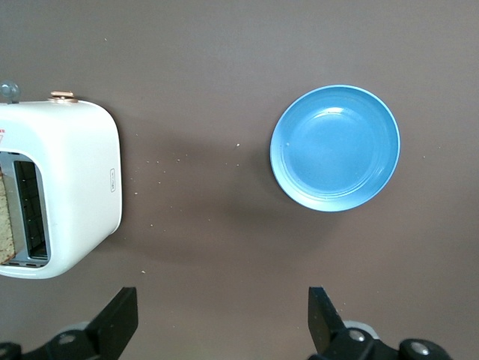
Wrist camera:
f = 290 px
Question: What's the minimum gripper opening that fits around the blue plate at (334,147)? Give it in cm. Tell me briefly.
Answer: Around 19.9 centimetres across.

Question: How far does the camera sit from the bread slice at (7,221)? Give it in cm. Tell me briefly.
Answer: The depth is 35.3 centimetres.

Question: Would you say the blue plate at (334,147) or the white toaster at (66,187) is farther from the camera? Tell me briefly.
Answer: The blue plate, it's more distant.

